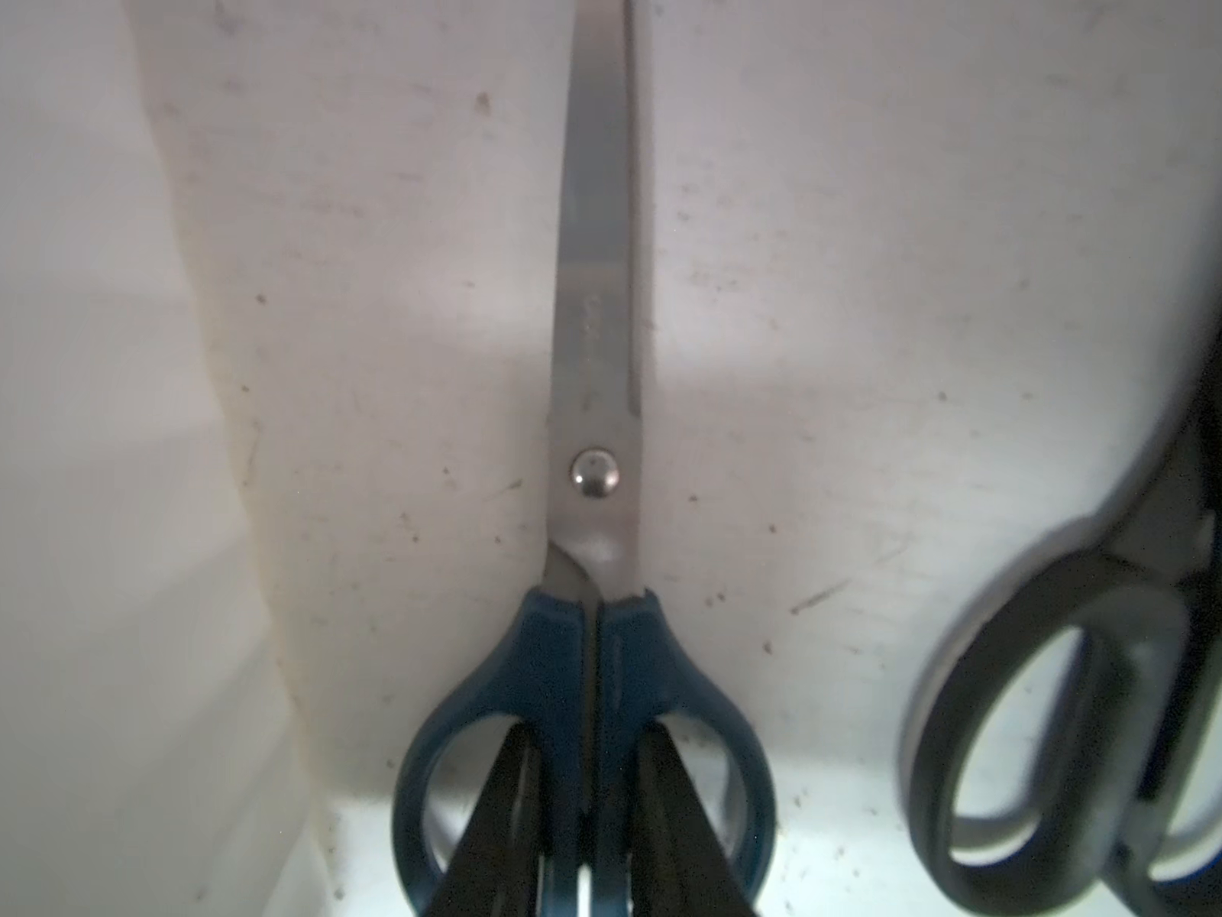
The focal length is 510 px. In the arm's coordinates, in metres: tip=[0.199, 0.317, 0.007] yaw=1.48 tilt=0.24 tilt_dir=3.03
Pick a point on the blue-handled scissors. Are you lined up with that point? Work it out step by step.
Blue-handled scissors: at (586, 676)
Spot straight below the gripper: (579, 750)
Error right in the picture ≈ 0.001 m
Error up in the picture ≈ 0.019 m
Picture right, in the arm's axes = (cos(yaw), sin(yaw)) = (cos(1.48), sin(1.48)) = (0.091, 0.996)
Picture up, in the arm's axes = (-sin(yaw), cos(yaw)) = (-0.996, 0.091)
Move = error right * picture right + error up * picture up = 0.001 * (0.091, 0.996) + 0.019 * (-0.996, 0.091) = (-0.019, 0.003) m
Target = tip + move = (0.199, 0.317) + (-0.019, 0.003) = (0.180, 0.320) m
Length of the move = sqrt((-0.019)^2 + 0.003^2) = 0.019 m
Lined up (within 0.02 m)? 0.019 < 0.02, so yes
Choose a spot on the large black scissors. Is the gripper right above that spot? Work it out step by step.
Large black scissors: at (1177, 600)
Spot straight below the gripper: (579, 750)
Error right in the picture ≈ 0.097 m
Error up in the picture ≈ 0.032 m
Picture right, in the arm's axes = (cos(yaw), sin(yaw)) = (cos(1.48), sin(1.48)) = (0.091, 0.996)
Picture up, in the arm's axes = (-sin(yaw), cos(yaw)) = (-0.996, 0.091)
Move = error right * picture right + error up * picture up = 0.097 * (0.091, 0.996) + 0.032 * (-0.996, 0.091) = (-0.023, 0.100) m
Target = tip + move = (0.199, 0.317) + (-0.023, 0.100) = (0.176, 0.417) m
Length of the move = sqrt((-0.023)^2 + 0.100^2) = 0.103 m
Lined up (within 0.02 m)? 0.103 >= 0.02, so no
